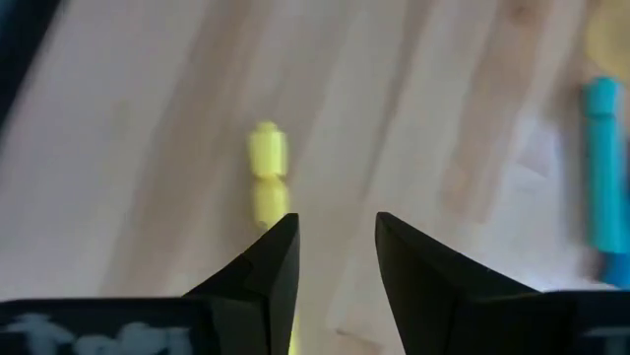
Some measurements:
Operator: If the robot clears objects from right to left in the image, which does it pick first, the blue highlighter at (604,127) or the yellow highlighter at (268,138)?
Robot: the blue highlighter
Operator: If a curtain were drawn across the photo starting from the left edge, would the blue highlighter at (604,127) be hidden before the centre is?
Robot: no
